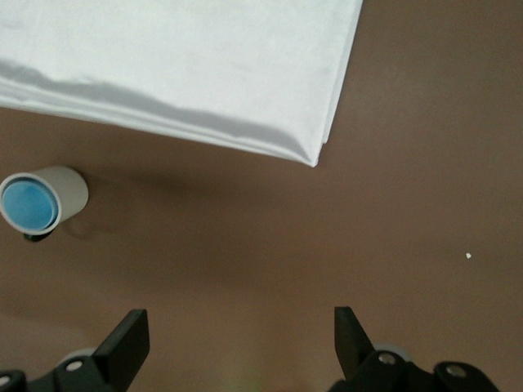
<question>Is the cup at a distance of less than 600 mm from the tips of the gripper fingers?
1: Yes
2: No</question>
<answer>1</answer>
